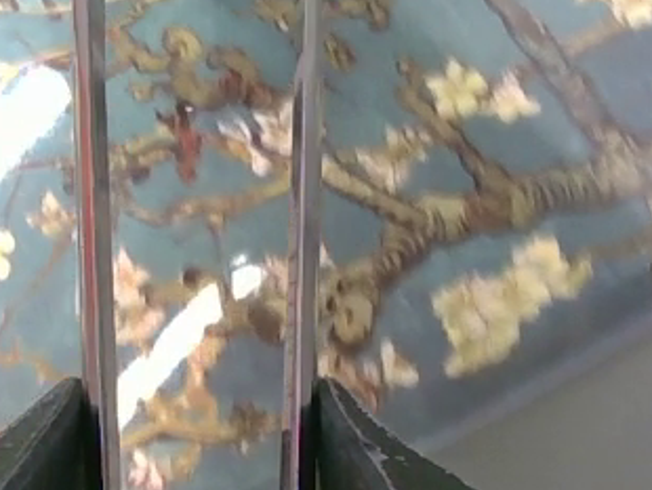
> depth from camera for point (512, 444)
In metres, please. Roughly is fine. Just the number.
0.23
> What is the depth value of point (329, 196) in metres? Roughly is fine. Just the number.
0.23
> How far off is point (636, 312) from whoever took this picture in metres? Roughly is fine. Just the number.
0.22
> Point (470, 354) is how far from the camera in metres? Roughly is fine. Just the number.
0.23
> How far apart, point to point, are point (148, 465) and point (470, 354) in metres? Roughly is fine. Just the number.
0.09
> Range to point (171, 358) in metres? Roughly is fine. Just the number.
0.23
> Could you estimate how far point (518, 106) is from the camera in metres? Roughly is fine. Just the number.
0.23
